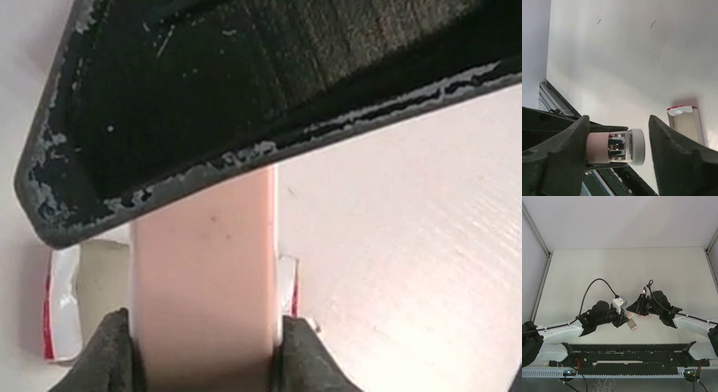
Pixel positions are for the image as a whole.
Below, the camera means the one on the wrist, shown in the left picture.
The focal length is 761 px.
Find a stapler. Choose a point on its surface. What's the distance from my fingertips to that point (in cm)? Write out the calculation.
Where the fingertips would meet: pixel (213, 335), depth ~ 14.9 cm
Stapler: pixel (208, 283), depth ~ 11.6 cm
Forward = object depth - fingertip depth = 11.6 - 14.9 = -3.3 cm
Right of the fingertips ~ 0.0 cm
Down from the fingertips ~ -1.2 cm
Straight-line distance = sqrt(forward**2 + right**2 + down**2) = sqrt((-3.3)**2 + 0.0**2 + (-1.2)**2) = 3.5 cm
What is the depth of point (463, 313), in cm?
26.2
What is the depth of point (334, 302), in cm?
25.1
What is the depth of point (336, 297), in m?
0.252
